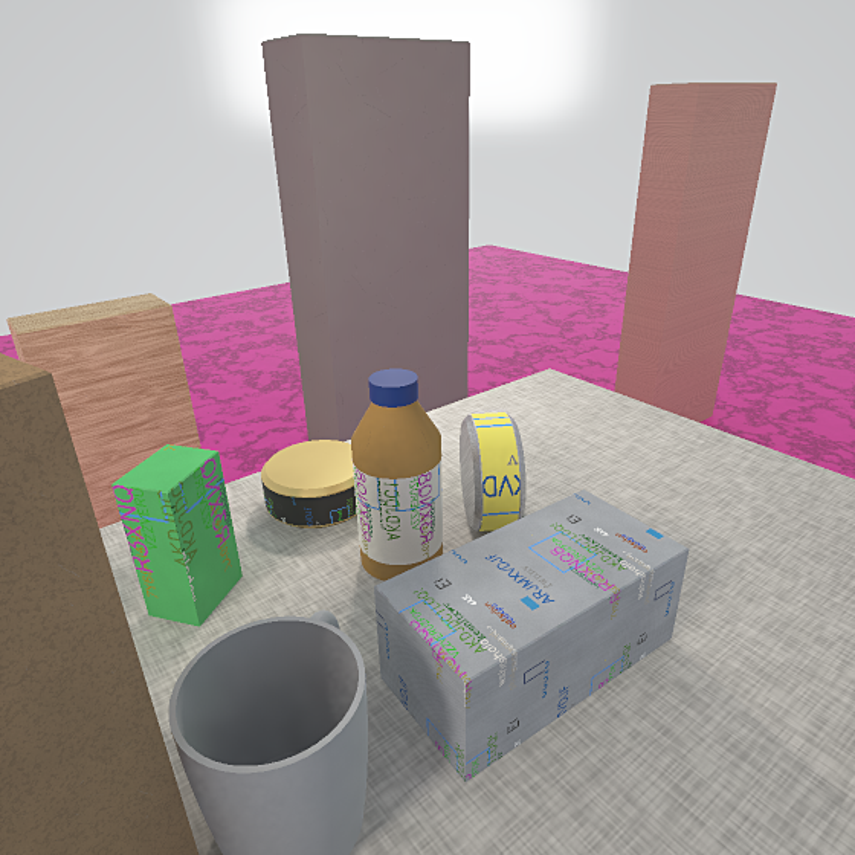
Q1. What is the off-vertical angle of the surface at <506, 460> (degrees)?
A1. 40 deg

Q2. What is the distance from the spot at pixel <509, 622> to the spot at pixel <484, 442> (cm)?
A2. 15.5 centimeters

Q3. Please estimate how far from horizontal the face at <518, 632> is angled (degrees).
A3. 0 deg

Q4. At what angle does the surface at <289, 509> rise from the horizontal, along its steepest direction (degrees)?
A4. 90 deg

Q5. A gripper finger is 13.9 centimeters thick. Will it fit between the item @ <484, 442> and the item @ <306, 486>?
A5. no

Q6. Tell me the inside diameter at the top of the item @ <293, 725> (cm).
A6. 6.9 centimeters

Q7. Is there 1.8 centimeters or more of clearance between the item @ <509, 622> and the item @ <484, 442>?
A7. yes

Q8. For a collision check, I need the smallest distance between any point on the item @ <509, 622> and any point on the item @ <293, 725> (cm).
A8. 2.2 centimeters

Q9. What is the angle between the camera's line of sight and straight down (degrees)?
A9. 63 deg

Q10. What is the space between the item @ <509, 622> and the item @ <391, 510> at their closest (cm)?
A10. 5.5 centimeters

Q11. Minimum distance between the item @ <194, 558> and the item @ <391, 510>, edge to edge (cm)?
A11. 8.0 centimeters

